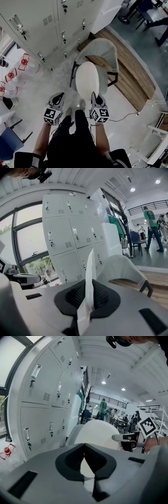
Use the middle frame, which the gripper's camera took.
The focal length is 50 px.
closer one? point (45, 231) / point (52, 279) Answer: Point (45, 231)
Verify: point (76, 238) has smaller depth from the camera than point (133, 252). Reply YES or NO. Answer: YES
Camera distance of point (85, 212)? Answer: Roughly 71.8cm
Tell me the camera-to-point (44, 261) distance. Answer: Roughly 106.3cm
